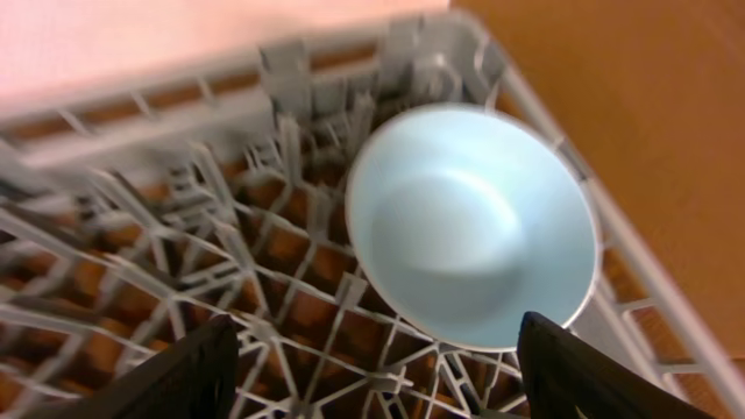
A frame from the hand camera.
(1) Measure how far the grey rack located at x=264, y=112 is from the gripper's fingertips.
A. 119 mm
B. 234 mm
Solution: B.
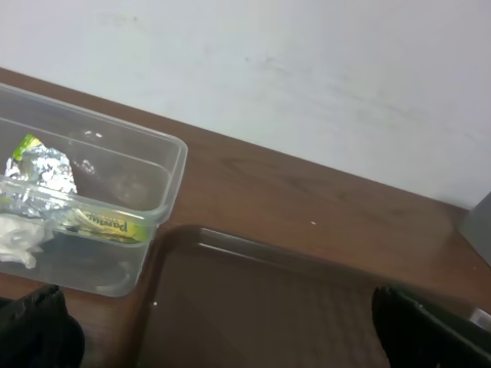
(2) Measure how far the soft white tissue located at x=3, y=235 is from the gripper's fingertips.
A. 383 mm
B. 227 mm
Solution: B.
